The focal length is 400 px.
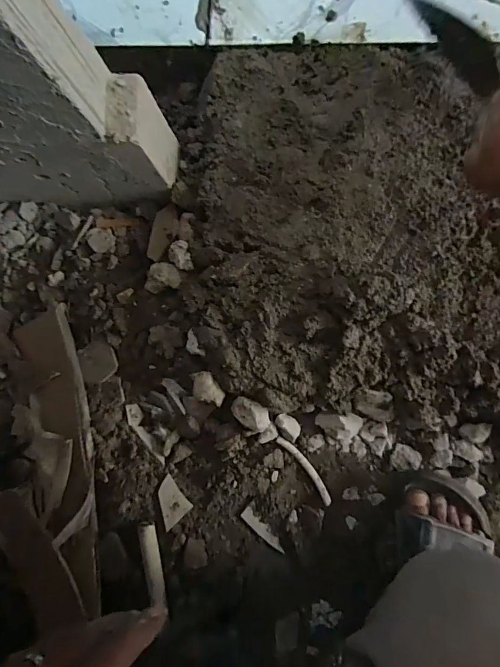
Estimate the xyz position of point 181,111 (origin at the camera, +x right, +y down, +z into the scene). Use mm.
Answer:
(-101, -329, 581)

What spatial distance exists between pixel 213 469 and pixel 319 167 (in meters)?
0.43

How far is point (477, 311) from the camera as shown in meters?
0.49

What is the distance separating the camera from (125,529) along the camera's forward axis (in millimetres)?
535

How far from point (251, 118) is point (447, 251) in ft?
1.01

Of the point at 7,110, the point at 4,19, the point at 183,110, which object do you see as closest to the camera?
the point at 4,19

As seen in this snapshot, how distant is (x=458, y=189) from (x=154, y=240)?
0.42 metres

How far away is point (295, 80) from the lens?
521 mm

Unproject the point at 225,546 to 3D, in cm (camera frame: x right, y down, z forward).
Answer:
(-3.3, 28.8, 54.0)

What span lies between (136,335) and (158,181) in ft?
0.72

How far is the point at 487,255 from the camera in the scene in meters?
0.49

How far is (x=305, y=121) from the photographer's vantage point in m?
0.52

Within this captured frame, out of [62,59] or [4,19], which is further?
[62,59]

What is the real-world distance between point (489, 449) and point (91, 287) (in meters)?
0.60

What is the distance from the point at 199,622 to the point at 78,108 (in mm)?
604

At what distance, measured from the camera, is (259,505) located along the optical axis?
0.54m

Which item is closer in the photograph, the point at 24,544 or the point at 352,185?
the point at 352,185

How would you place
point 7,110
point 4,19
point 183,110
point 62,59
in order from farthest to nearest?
point 183,110 > point 7,110 > point 62,59 > point 4,19

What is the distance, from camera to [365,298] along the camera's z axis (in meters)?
0.47

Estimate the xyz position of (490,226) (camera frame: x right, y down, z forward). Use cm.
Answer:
(30.5, -13.6, 49.7)

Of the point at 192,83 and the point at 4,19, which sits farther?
the point at 192,83

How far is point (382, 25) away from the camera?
0.51 metres

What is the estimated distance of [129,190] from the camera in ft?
1.81
